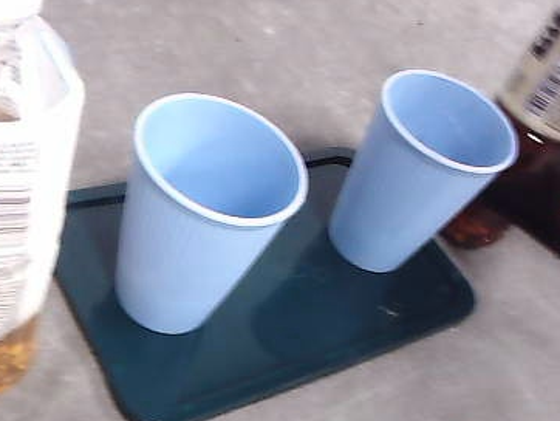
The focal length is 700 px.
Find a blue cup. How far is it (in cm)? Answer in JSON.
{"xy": [437, 160], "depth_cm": 37.6}
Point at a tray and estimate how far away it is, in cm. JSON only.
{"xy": [305, 314], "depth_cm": 42.4}
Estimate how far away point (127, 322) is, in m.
0.381
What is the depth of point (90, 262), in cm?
39.6
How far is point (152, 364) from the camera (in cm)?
37.0
